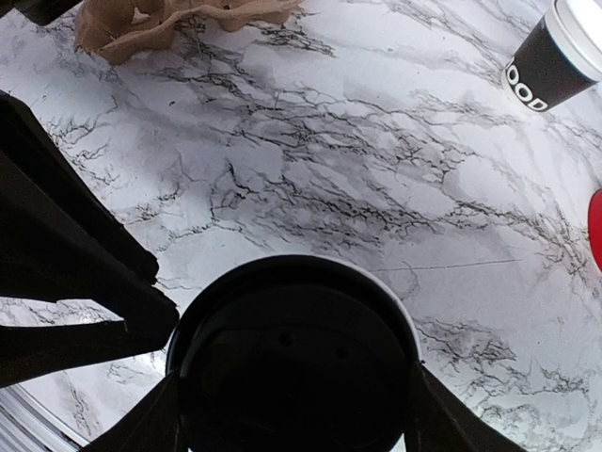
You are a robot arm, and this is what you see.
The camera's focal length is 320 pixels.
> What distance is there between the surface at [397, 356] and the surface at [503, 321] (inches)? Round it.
About 8 in
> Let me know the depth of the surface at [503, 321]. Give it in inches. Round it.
About 9 in
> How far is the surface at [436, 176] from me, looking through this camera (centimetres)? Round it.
About 24 cm
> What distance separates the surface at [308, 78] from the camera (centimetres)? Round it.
About 25 cm
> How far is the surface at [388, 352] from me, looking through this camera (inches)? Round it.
About 4 in
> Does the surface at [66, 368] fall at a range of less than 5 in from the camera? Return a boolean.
True
